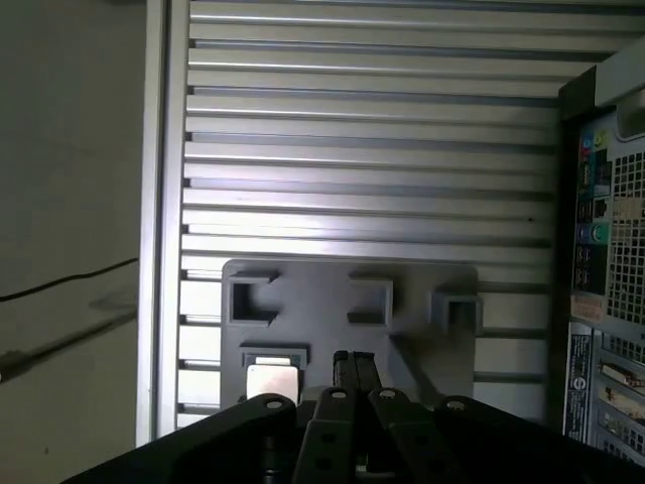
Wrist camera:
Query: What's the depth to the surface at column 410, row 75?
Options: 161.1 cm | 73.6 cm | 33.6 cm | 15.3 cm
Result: 33.6 cm
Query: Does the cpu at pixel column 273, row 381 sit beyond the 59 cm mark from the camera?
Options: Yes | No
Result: No
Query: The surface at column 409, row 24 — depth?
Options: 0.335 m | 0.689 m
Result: 0.335 m
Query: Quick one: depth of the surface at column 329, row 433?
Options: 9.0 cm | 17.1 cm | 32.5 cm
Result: 9.0 cm
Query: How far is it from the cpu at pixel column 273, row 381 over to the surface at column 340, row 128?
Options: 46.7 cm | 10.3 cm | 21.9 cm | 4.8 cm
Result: 21.9 cm
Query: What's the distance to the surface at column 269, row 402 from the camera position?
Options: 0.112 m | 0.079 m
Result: 0.112 m
